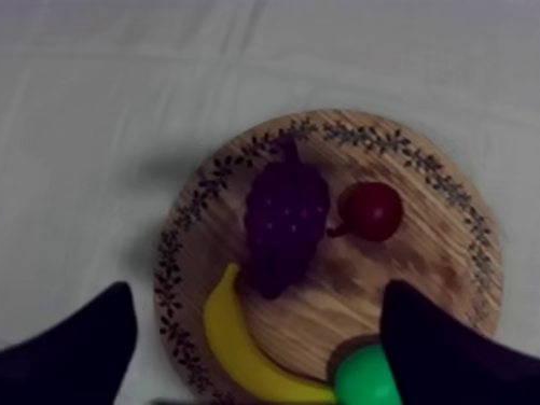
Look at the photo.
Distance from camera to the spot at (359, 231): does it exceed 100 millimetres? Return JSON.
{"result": true}
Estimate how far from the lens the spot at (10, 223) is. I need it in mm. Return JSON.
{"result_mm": 381}
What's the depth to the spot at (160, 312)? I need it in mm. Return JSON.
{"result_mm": 349}
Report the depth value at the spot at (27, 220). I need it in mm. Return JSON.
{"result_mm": 380}
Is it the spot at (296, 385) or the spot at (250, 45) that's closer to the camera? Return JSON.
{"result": "spot at (296, 385)"}
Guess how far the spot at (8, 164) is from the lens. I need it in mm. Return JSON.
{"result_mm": 389}
